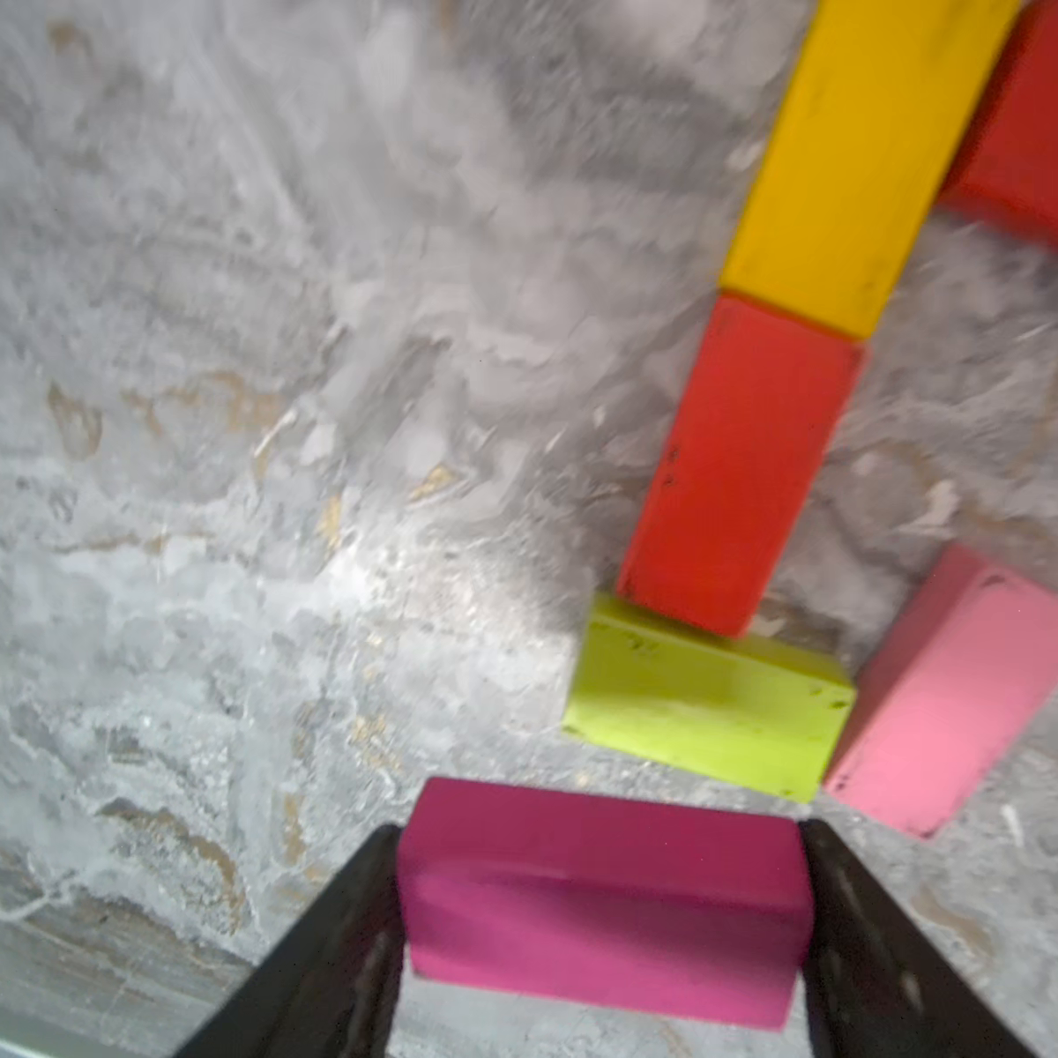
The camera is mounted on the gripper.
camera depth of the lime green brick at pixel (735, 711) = 14 cm
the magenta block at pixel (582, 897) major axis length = 6 cm
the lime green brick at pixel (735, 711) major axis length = 6 cm
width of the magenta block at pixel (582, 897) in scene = 3 cm
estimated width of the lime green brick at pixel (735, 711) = 3 cm
